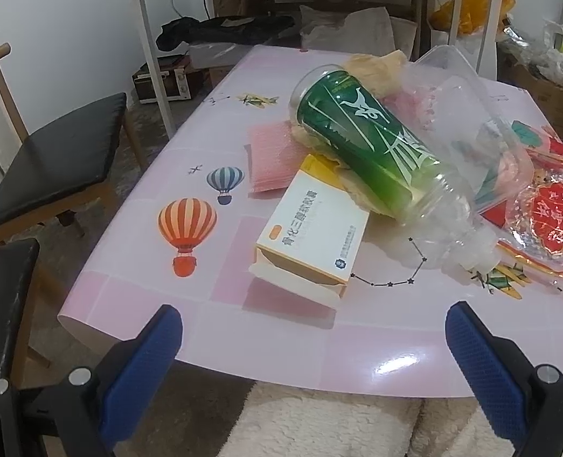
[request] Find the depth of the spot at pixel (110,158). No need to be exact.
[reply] 0.57 m
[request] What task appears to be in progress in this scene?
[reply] A gripper appears to be approaching a cluttered table, possibly to pick up or tidy the items on it.
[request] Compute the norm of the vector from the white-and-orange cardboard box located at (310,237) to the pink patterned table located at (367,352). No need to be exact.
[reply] 0.10 m
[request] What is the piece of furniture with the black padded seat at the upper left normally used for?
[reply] Sitting on
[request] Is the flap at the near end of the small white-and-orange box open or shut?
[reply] The flap at the near end of the box is open.
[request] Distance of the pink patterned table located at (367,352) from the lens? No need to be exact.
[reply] 0.22 m
